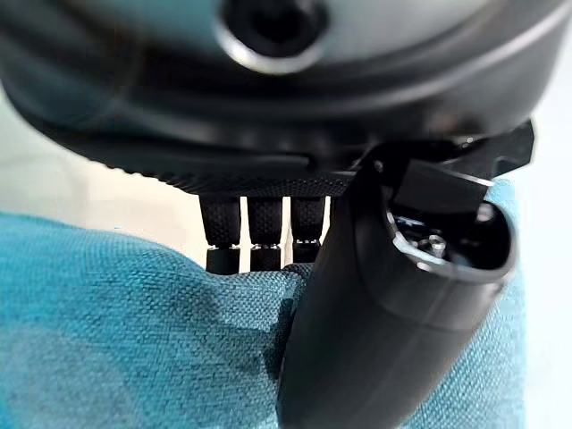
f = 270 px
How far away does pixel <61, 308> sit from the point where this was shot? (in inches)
It's roughly 3.4 inches from the lens.
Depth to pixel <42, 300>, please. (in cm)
Pixel <42, 300> sits about 8.6 centimetres away.
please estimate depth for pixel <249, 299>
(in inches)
3.8 inches or so.
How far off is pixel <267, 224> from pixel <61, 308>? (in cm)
Somewhere around 8.1 centimetres.
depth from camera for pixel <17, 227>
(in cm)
9.5 centimetres from the camera.
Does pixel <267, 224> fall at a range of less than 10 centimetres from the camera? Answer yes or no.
No.
